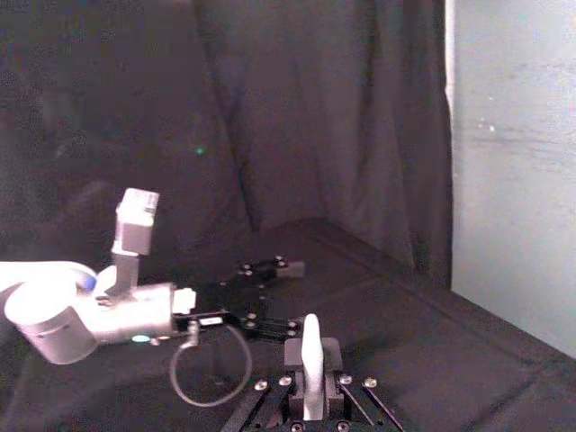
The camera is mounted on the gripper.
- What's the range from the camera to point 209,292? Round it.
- I'd say 40cm.
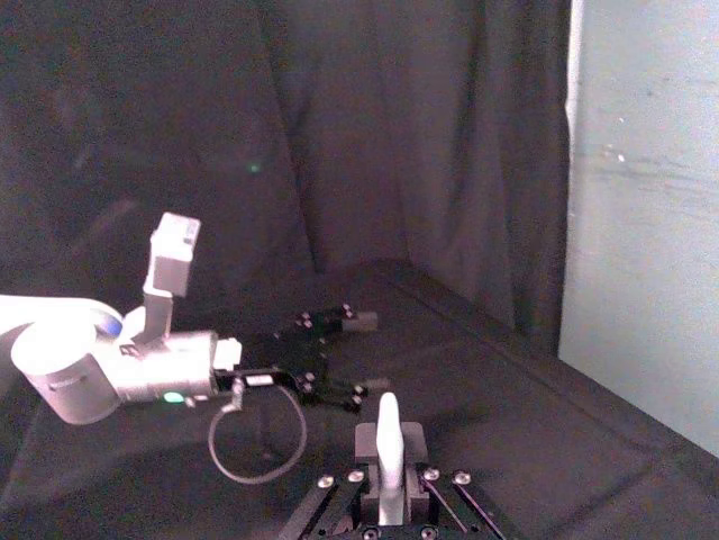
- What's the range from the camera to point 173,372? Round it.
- I'd say 38cm.
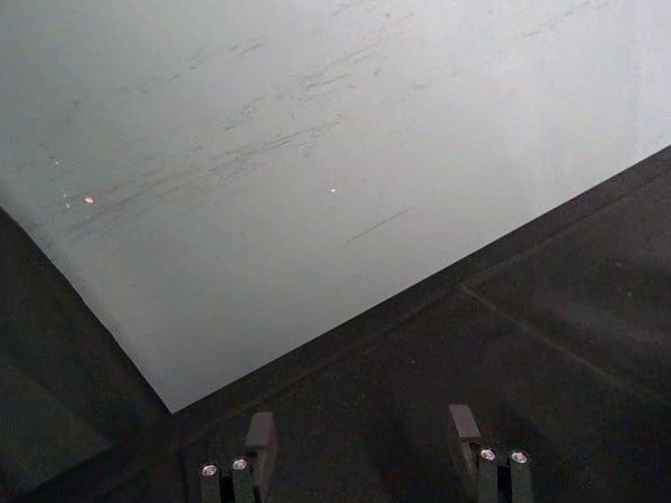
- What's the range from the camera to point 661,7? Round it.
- I'd say 82cm.
